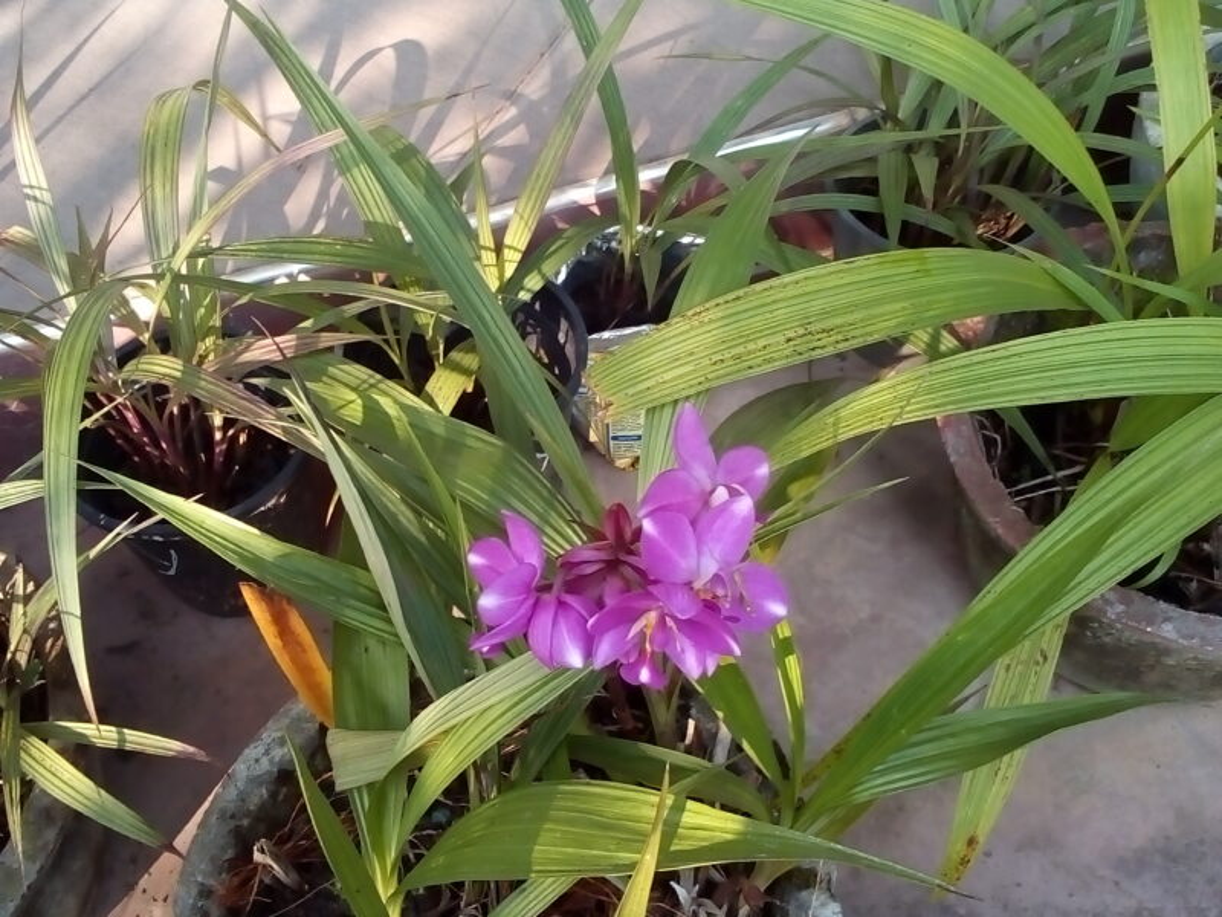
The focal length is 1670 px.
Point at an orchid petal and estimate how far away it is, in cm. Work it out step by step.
Pixel: (694, 445)
Edges: (683, 405), (706, 488)
Apparent size = √((706 − 683)² + (488 − 405)²) = 86 px
True size ≈ 3.4 cm
Depth = focal length × true size / apparent size = 1670 × 3.4 / 86 = 66.0 cm
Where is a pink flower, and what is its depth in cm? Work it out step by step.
Pixel: (527, 599)
Edges: (486, 538), (572, 667)
Apparent size = √((572 − 486)² + (667 − 538)²) = 155 px
True size ≈ 6.1 cm
Depth = focal length × true size / apparent size = 1670 × 6.1 / 155 = 65.7 cm
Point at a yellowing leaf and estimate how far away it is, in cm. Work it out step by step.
Pixel: (292, 648)
Edges: (252, 583), (333, 725)
Apparent size = √((333 − 252)² + (725 − 583)²) = 163 px
True size ≈ 8.8 cm
Depth = focal length × true size / apparent size = 1670 × 8.8 / 163 = 90.2 cm
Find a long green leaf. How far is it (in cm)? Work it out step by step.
Pixel: (610, 836)
Edges: (445, 836), (944, 887)
Apparent size = √((944 − 445)² + (887 − 836)²) = 502 px
True size ≈ 22.6 cm
Depth = focal length × true size / apparent size = 1670 × 22.6 / 502 = 75.2 cm
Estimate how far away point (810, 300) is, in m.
0.824
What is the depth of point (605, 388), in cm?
83.3
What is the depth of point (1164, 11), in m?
0.888
